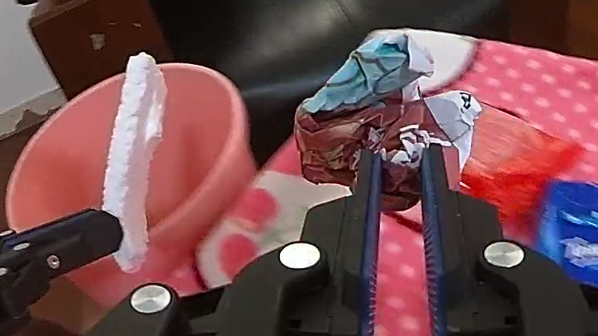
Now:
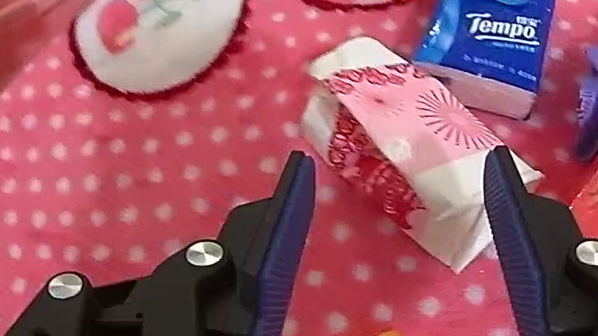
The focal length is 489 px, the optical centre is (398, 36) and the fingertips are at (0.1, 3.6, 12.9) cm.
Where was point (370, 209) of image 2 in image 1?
out of view
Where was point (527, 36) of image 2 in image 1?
out of view
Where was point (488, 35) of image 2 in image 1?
[583, 258]
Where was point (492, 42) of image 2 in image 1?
[588, 265]
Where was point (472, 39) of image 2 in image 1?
[570, 263]
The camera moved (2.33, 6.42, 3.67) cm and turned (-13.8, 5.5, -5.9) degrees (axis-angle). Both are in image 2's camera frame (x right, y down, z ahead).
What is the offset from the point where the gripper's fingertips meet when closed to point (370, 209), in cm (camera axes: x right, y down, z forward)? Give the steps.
Match in image 1: out of view, so can't triangulate
Depth ≈ 17.9 cm
Right of the camera ≈ -1.1 cm
Down from the camera ≈ 6.6 cm
From the fingertips = (right, down, depth) - fingertips = (-1.1, 6.6, 17.9) - (0.1, 3.6, 12.9) = (-1.2, 3.0, 5.0) cm
Between the fingers? no
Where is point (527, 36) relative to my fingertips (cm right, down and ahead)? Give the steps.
Match in image 1: out of view, so can't triangulate
Depth ≈ 20.3 cm
Right of the camera = (x - centre x) × depth / focal length = (527 - 398) × 20.3 / 489 = 5.4 cm
Down from the camera = (y - centre y) × depth / focal length = (36 - 36) × 20.3 / 489 = 0.0 cm
From the fingertips = (right, down, depth) - fingertips = (5.4, 0.0, 20.3) - (0.1, 3.6, 12.9) = (5.3, -3.6, 7.4) cm
Between the fingers? no
